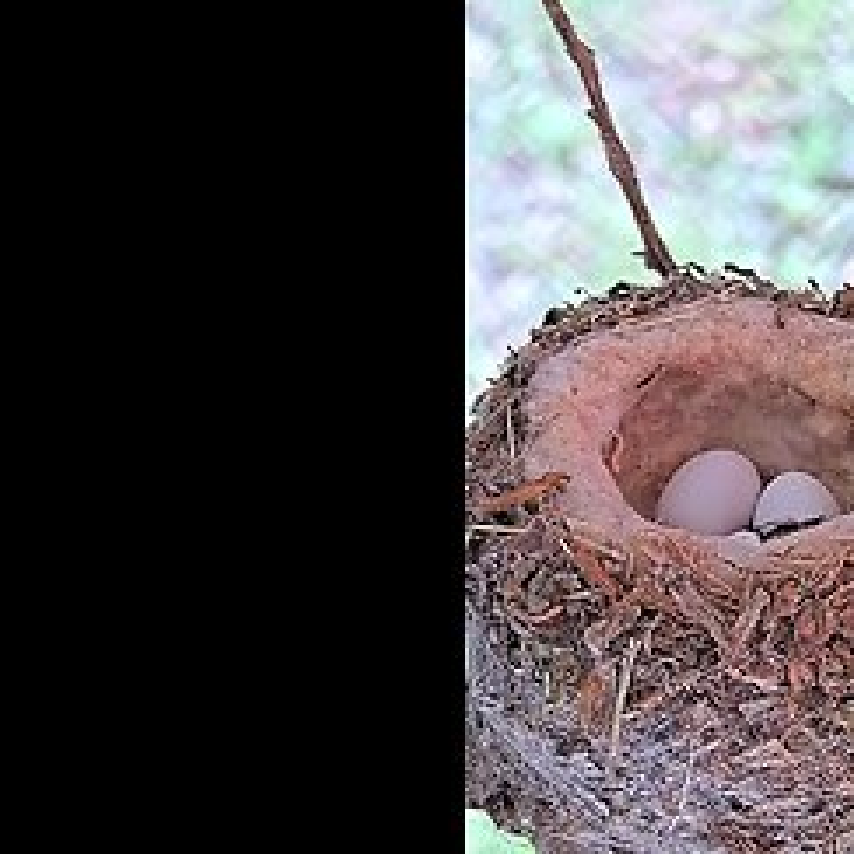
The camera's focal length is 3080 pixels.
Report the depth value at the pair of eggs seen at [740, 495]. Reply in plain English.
Approximately 342 millimetres.
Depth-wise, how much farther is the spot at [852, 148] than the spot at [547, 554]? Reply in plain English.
I'd say 64 millimetres.
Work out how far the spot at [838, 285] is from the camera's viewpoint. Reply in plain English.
Its depth is about 355 millimetres.
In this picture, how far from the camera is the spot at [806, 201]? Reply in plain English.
Around 362 millimetres.
